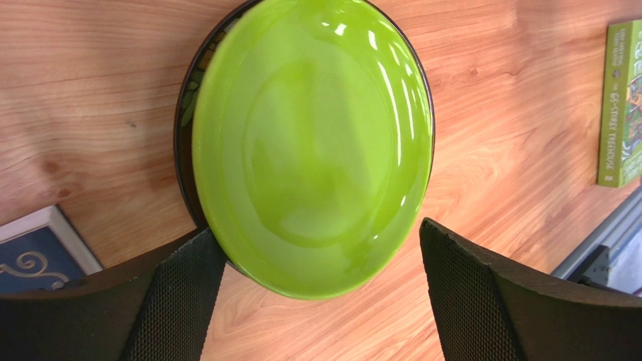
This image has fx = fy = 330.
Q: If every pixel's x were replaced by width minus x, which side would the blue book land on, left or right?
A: right
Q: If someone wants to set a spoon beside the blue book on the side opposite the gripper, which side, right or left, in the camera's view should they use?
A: left
